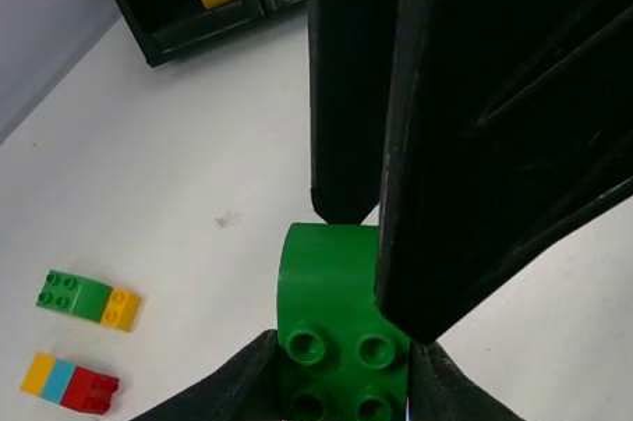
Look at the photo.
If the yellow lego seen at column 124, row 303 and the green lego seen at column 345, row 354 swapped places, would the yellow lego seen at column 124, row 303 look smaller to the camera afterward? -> no
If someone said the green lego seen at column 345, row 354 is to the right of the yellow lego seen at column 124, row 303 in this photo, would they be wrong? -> no
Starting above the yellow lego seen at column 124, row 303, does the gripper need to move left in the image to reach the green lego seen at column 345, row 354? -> no
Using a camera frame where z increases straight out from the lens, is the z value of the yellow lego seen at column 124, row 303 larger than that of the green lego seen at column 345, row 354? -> yes
